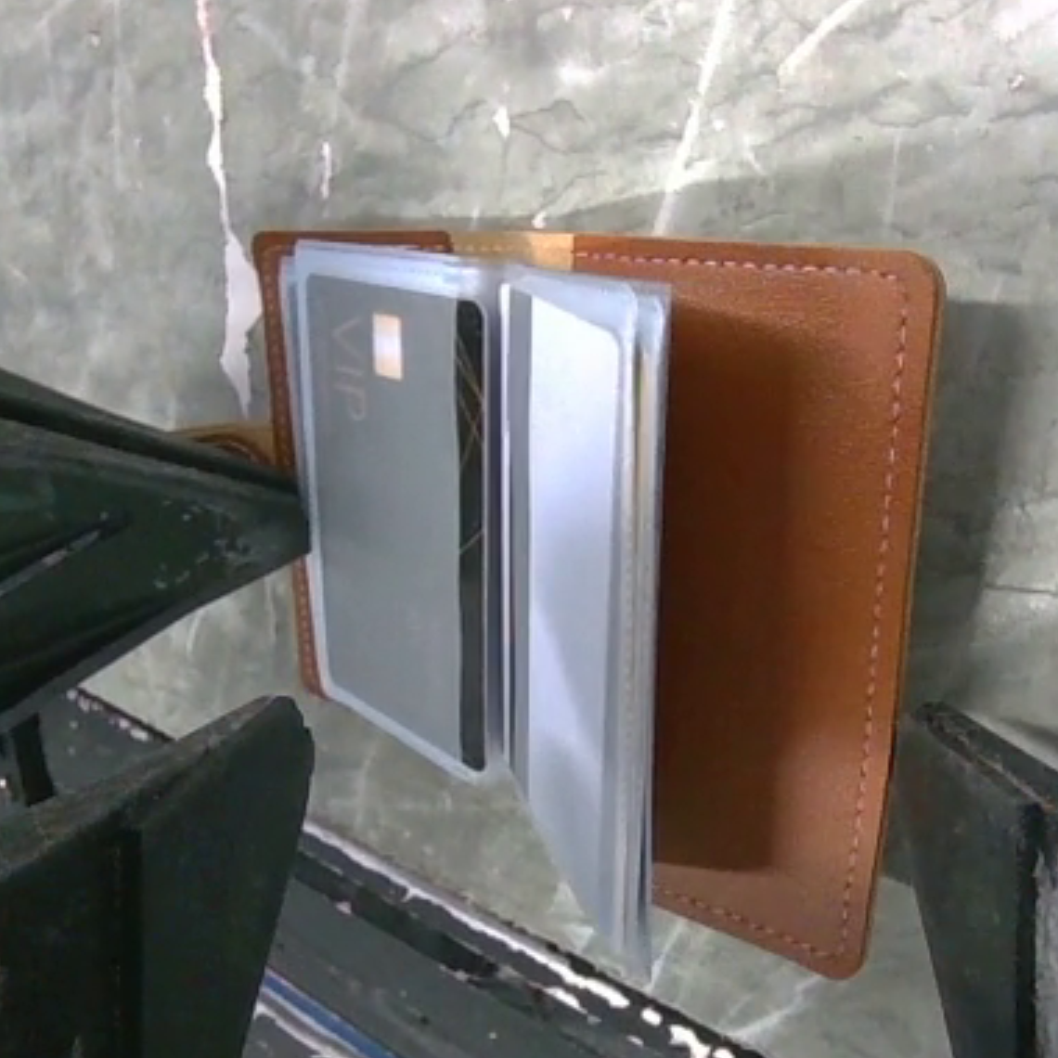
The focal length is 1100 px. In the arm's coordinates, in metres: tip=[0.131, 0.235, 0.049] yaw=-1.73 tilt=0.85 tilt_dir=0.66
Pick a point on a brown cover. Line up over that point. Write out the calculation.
Brown cover: at (803, 346)
Where the gripper would land: (618, 714)
Error right in the image ≈ 0.014 m
Error up in the image ≈ 0.049 m
Image right, in the arm's axes = (cos(yaw), sin(yaw)) = (cos(-1.73), sin(-1.73)) = (-0.159, -0.987)
Image up, in the arm's axes = (-sin(yaw), cos(yaw)) = (0.987, -0.159)
Move = error right × image right + error up × image up = 0.014 × (-0.159, -0.987) + 0.049 × (0.987, -0.159) = (0.046, -0.022) m
Goal = tip + move = (0.131, 0.235) + (0.046, -0.022) = (0.177, 0.213) m
Distance to move = √(0.046² + (-0.022)²) = 0.051 m
Lined up before the move (within 0.02 m)? 0.051 ≥ 0.02, so no
